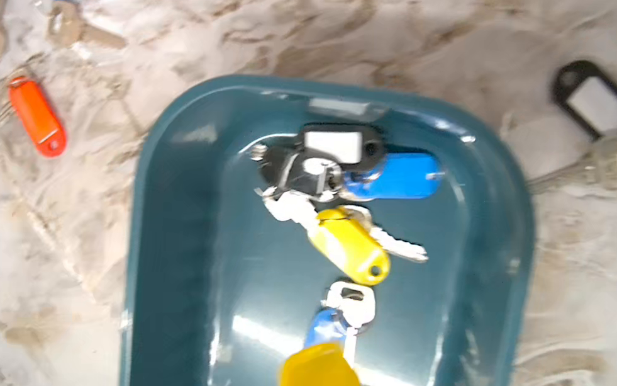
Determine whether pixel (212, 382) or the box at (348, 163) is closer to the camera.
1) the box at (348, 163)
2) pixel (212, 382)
1) the box at (348, 163)
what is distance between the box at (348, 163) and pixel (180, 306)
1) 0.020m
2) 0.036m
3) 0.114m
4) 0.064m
3) 0.114m
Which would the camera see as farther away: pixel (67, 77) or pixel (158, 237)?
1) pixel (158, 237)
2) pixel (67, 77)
2) pixel (67, 77)
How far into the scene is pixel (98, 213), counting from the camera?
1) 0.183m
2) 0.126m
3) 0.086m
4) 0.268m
4) 0.268m
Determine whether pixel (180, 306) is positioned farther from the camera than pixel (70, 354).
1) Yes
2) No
2) No
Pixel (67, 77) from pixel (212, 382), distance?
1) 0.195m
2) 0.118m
1) 0.195m
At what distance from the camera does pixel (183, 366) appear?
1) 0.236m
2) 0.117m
1) 0.236m
